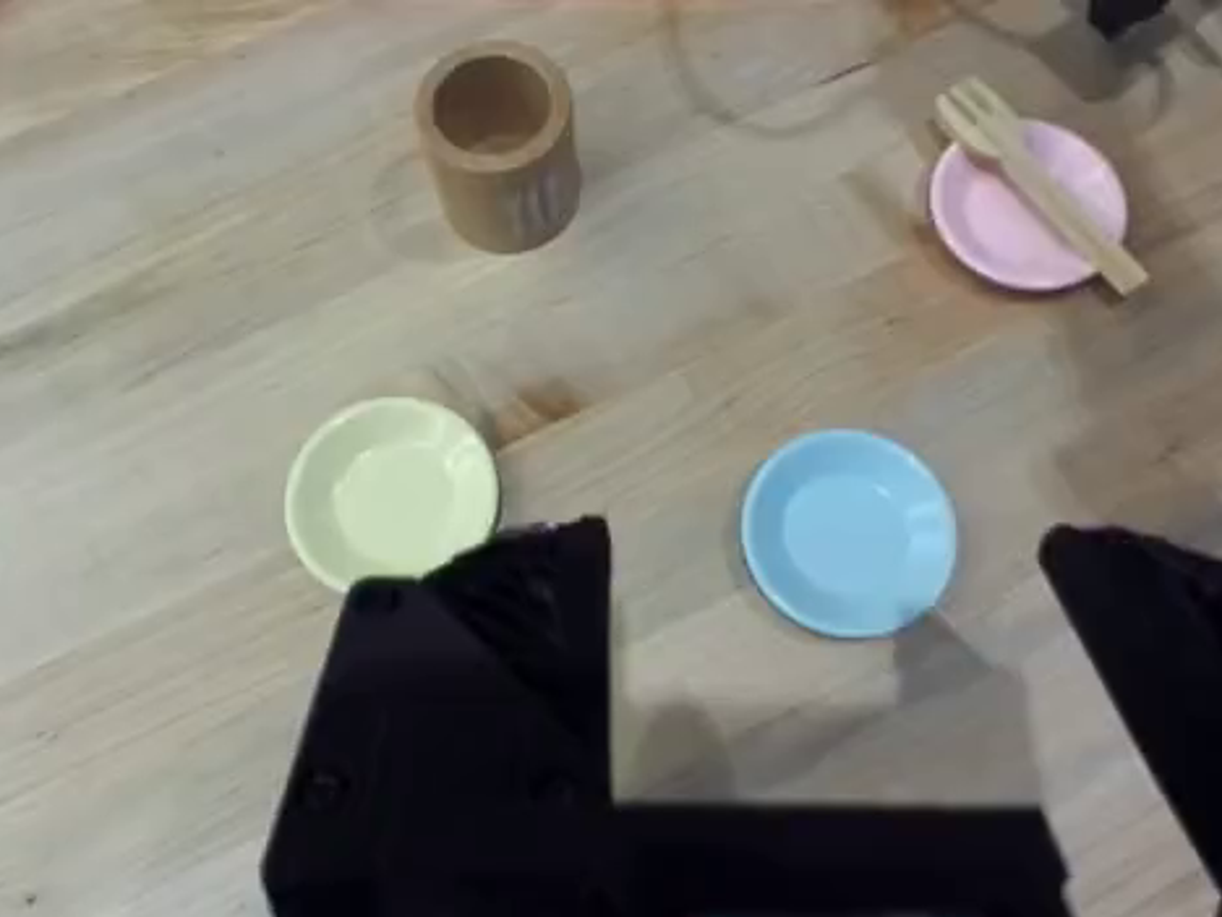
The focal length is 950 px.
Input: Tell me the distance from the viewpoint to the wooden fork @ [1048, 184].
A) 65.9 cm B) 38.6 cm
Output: B) 38.6 cm
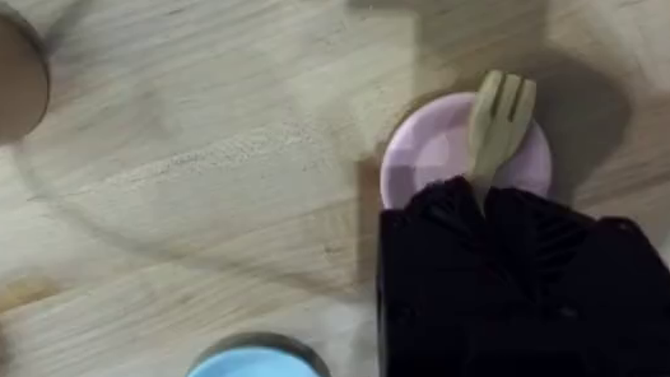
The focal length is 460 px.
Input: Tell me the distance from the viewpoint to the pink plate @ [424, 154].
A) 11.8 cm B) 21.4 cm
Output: B) 21.4 cm
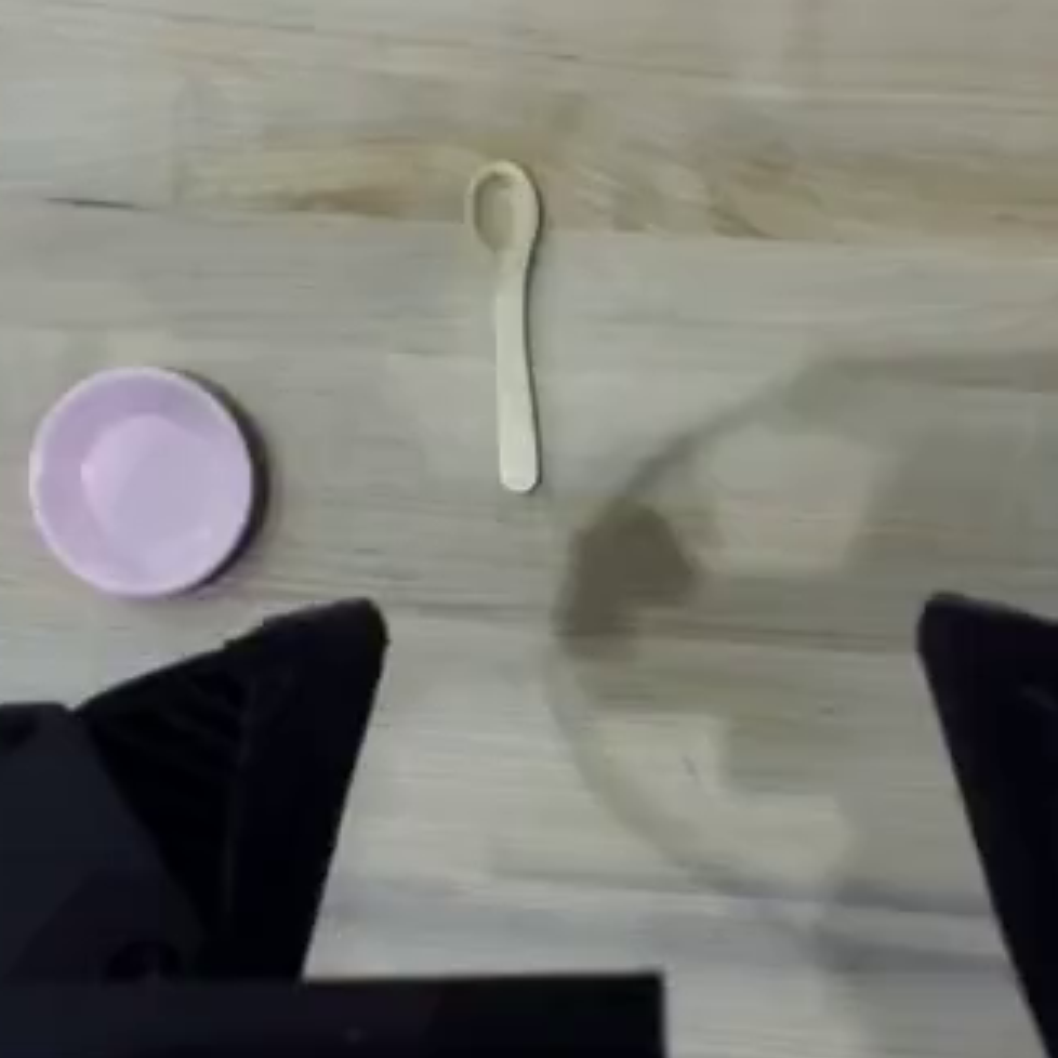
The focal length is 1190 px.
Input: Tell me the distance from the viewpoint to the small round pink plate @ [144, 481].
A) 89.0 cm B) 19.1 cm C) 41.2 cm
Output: C) 41.2 cm
